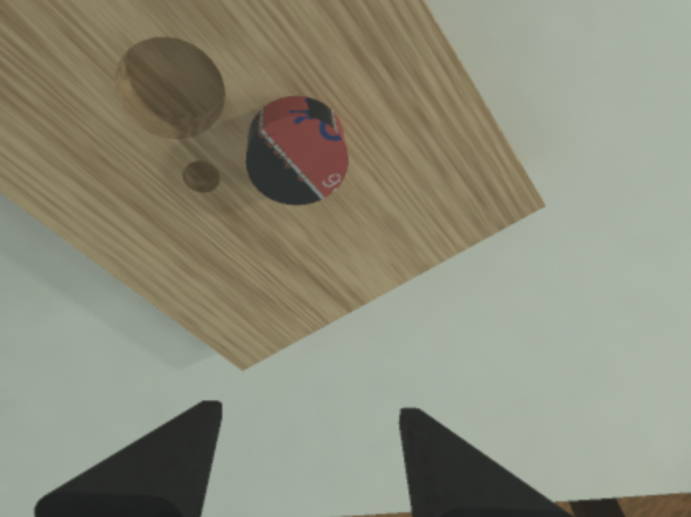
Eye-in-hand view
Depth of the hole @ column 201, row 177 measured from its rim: 0.8 cm
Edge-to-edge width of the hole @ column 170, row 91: 3.2 cm
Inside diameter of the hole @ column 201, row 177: 1.3 cm
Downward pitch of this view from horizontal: 49°
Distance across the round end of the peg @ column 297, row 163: 3.1 cm
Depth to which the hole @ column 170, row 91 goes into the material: 1.6 cm
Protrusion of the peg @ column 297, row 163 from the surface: 1.4 cm
